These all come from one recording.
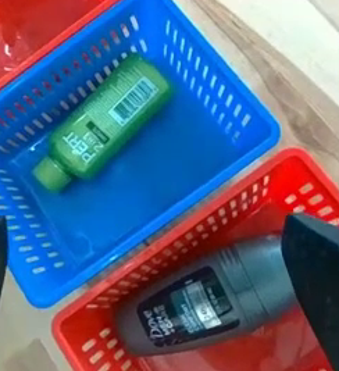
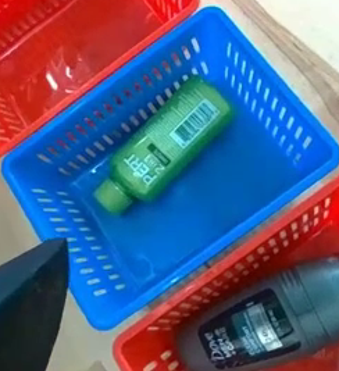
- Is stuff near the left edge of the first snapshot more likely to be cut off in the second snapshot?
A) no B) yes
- A)
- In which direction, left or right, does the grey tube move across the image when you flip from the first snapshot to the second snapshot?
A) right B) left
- A)
